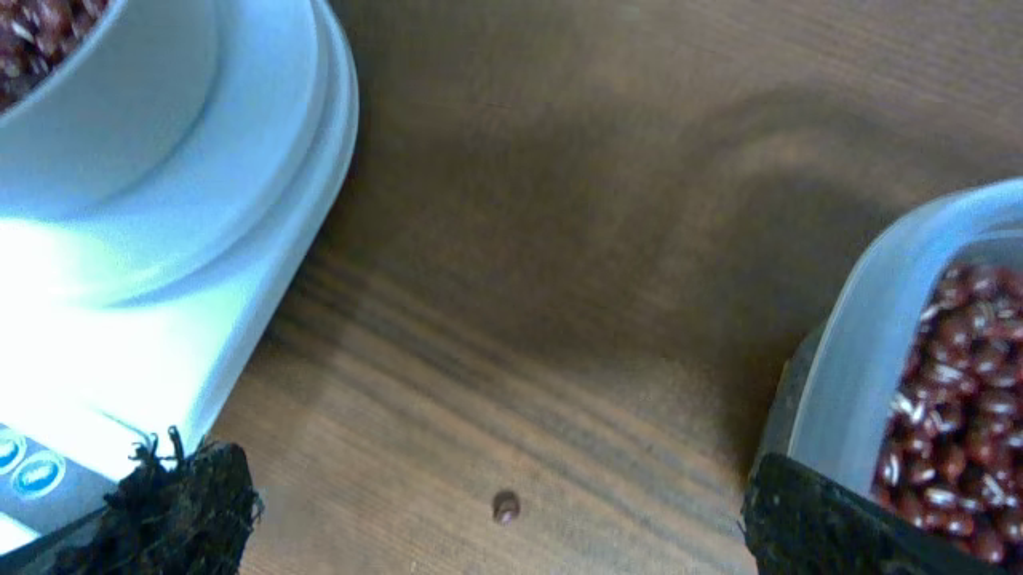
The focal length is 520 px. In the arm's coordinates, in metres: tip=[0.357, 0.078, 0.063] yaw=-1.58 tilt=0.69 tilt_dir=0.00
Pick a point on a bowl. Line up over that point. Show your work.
Bowl: at (104, 118)
Where the gripper would land: (509, 455)
Gap right in the image ≈ -0.092 m
Gap up in the image ≈ 0.076 m
Image right, in the arm's axes = (cos(yaw), sin(yaw)) = (cos(-1.58), sin(-1.58)) = (-0.009, -1.000)
Image up, in the arm's axes = (-sin(yaw), cos(yaw)) = (1.000, -0.009)
Move = gap right × image right + gap up × image up = -0.092 × (-0.009, -1.000) + 0.076 × (1.000, -0.009) = (0.077, 0.091) m
New position = tip + move = (0.357, 0.078) + (0.077, 0.091) = (0.434, 0.169) m
Length of the move = √(0.077² + 0.091²) = 0.119 m
Lined up before moving (within 0.02 m)? 0.119 ≥ 0.02, so no
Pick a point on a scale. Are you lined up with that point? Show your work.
Scale: at (147, 280)
Where the gripper would land: (509, 455)
Gap right in the image ≈ -0.106 m
Gap up in the image ≈ 0.050 m
Image right, in the arm's axes = (cos(yaw), sin(yaw)) = (cos(-1.58), sin(-1.58)) = (-0.009, -1.000)
Image up, in the arm's axes = (-sin(yaw), cos(yaw)) = (1.000, -0.009)
Move = gap right × image right + gap up × image up = -0.106 × (-0.009, -1.000) + 0.050 × (1.000, -0.009) = (0.051, 0.106) m
New position = tip + move = (0.357, 0.078) + (0.051, 0.106) = (0.408, 0.184) m
Length of the move = √(0.051² + 0.106²) = 0.118 m
Lined up (within 0.02 m)? 0.118 ≥ 0.02, so no
